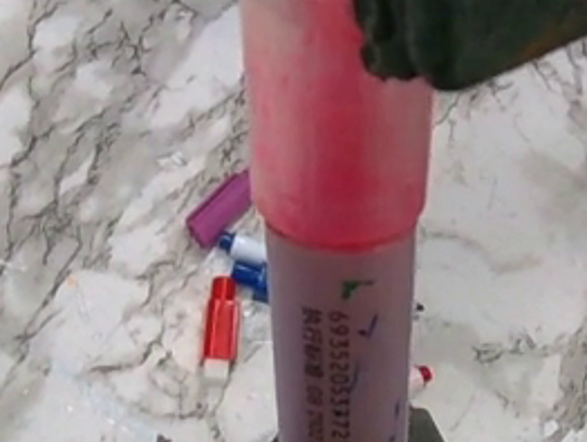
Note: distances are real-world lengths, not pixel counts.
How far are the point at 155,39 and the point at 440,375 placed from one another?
7.32 inches

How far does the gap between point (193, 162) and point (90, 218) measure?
0.05 meters

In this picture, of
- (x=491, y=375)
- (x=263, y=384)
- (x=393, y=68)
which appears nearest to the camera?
(x=393, y=68)

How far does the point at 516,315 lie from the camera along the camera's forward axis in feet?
1.22

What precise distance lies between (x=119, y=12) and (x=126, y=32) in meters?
0.01

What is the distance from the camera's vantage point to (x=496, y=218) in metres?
0.39

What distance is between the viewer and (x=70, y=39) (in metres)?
0.38

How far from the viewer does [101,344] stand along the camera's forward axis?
0.33 m

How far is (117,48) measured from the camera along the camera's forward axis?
0.39m

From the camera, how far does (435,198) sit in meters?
0.39

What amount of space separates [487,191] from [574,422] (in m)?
0.11

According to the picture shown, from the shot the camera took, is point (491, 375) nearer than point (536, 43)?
No

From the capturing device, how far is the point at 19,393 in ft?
1.03

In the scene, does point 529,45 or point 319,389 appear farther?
point 319,389

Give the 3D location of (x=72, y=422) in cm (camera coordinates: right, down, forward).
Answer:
(-7.7, 7.1, 31.5)

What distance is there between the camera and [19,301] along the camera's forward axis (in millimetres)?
330

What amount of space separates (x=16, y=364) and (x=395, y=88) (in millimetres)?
290

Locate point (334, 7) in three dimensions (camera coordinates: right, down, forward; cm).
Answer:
(0.3, -1.2, 5.2)

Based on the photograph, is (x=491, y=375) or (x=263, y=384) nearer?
(x=263, y=384)

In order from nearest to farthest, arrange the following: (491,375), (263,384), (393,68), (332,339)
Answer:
(393,68), (332,339), (263,384), (491,375)

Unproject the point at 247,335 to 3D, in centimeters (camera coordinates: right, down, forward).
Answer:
(-1.7, 4.5, 34.2)

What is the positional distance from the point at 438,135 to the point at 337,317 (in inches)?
13.60

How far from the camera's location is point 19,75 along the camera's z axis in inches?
14.57
